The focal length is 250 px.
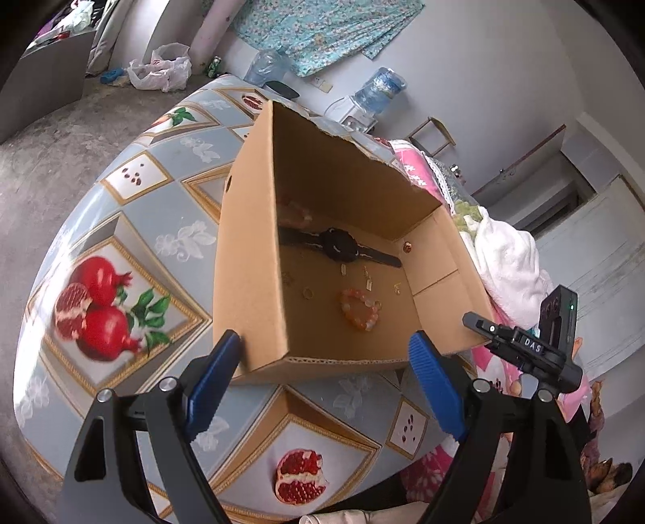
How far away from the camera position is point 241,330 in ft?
0.421

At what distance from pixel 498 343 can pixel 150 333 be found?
37.2 cm

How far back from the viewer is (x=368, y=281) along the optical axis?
31.4 cm

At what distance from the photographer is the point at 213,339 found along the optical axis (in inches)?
6.81

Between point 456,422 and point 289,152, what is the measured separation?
254 mm

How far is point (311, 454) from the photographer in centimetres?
16.6

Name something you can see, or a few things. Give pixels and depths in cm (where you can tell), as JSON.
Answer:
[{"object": "open cardboard box", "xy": [250, 258], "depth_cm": 13.5}, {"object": "pomegranate-print cloth", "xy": [133, 226], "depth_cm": 16.7}, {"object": "black watch", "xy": [341, 248], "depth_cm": 29.5}, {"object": "orange bead bracelet", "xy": [359, 312]}, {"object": "water bottle", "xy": [379, 91]}]

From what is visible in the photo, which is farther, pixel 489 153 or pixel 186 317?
pixel 489 153

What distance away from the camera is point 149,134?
223 millimetres

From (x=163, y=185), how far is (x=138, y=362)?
0.171 metres

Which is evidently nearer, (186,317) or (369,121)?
(186,317)

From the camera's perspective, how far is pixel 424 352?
0.316ft

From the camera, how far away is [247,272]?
134 mm

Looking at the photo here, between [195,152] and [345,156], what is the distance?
7.16 inches

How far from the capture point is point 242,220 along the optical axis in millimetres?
160

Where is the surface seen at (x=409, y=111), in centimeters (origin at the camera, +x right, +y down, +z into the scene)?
(74.5, -138.4, 171.7)

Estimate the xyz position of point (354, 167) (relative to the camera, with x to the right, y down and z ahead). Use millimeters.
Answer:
(35, -118, 262)

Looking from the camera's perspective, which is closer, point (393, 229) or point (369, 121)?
point (393, 229)
